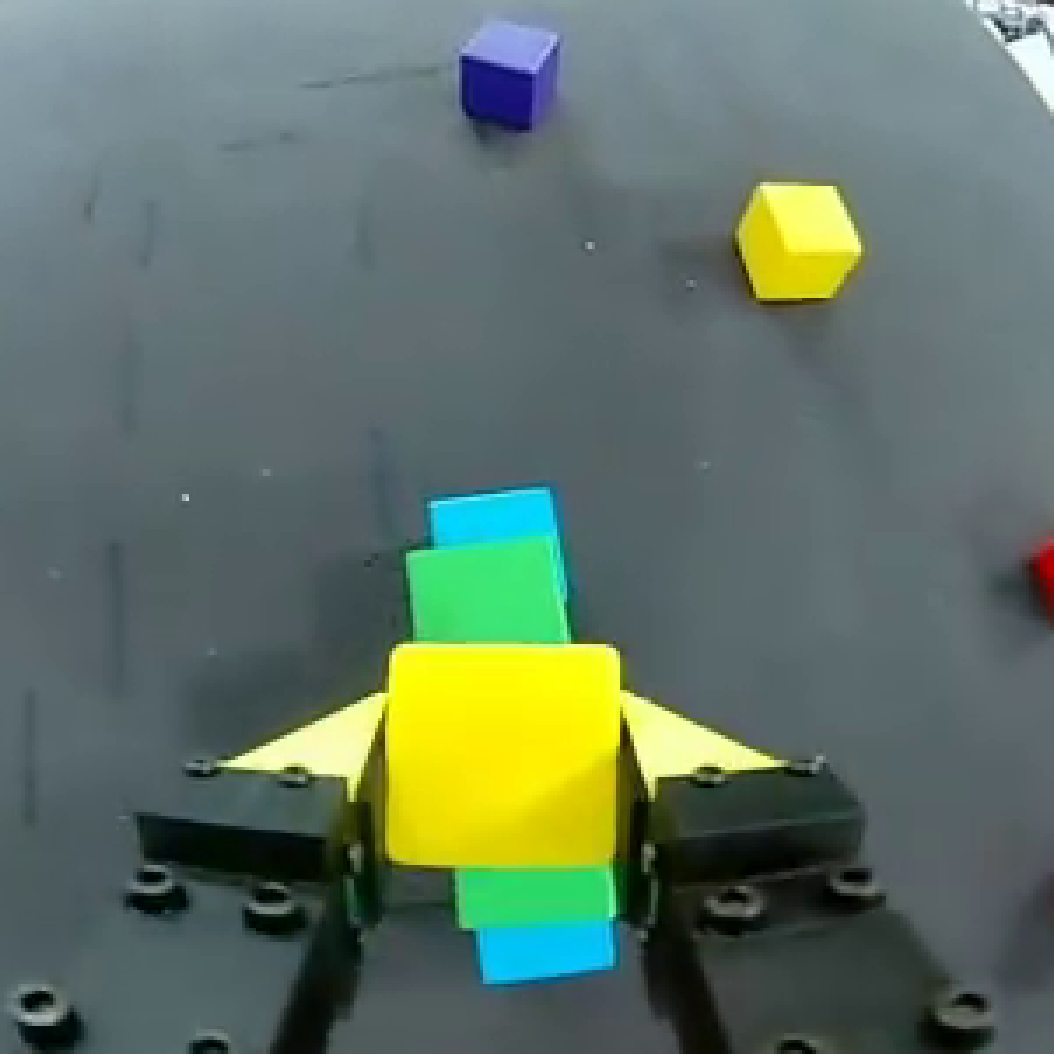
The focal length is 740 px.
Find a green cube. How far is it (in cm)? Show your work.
Position in the image: (477, 593)
Opposite edges: (411, 591), (558, 591)
Span in pixels = 558 − 411 = 147 px
Real span ≈ 2.9 cm
Distance = focal length × real span / span in pixels = 740 × 2.9 / 147 = 14.6 cm
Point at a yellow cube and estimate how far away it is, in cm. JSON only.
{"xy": [502, 726], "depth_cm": 9.0}
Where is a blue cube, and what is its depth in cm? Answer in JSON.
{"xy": [516, 954], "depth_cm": 13.4}
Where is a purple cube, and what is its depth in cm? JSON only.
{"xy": [509, 68], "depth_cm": 25.2}
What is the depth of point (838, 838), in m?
0.066
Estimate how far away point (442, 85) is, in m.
0.290
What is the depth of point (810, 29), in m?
0.325
